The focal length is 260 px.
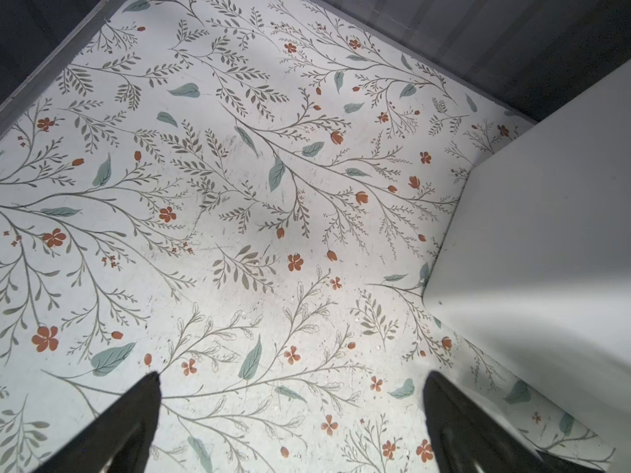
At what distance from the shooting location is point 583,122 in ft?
0.743

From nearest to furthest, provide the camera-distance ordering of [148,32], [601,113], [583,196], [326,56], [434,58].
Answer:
1. [583,196]
2. [601,113]
3. [148,32]
4. [326,56]
5. [434,58]

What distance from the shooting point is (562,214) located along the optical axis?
19.3 centimetres

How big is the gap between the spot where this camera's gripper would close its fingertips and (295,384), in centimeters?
15.4

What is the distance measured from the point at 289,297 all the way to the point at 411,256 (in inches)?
5.60

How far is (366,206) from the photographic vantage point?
0.302 meters

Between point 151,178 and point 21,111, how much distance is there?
0.129 meters

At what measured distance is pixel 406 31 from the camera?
0.410m

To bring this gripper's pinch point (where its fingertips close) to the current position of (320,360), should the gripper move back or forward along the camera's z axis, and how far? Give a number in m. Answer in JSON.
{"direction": "forward", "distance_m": 0.149}

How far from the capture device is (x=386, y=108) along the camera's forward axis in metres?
0.350

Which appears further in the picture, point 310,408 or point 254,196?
point 254,196

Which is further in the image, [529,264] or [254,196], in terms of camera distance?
[254,196]

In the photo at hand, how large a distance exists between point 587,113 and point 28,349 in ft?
1.513

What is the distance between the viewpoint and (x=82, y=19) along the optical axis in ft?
1.022

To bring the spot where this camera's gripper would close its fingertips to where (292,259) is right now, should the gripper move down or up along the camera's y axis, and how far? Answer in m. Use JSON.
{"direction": "up", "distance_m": 0.030}

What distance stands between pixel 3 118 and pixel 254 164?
0.278 meters

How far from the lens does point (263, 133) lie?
288 millimetres

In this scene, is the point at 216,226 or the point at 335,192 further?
the point at 335,192

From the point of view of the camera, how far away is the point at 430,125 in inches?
14.30

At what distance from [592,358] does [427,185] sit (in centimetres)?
20.0

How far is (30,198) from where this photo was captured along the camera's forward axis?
0.205m

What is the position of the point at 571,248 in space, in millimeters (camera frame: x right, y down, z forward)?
(152, 7, 174)

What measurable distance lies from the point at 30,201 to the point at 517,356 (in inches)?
17.50

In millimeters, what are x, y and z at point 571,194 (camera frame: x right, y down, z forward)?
(171, -26, 196)

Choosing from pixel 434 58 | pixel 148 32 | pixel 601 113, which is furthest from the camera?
pixel 434 58

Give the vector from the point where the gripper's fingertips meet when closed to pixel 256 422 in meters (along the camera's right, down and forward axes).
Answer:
(-0.039, 0.092, 0.121)

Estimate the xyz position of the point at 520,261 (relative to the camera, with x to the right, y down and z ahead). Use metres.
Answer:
(0.143, 0.016, 0.202)
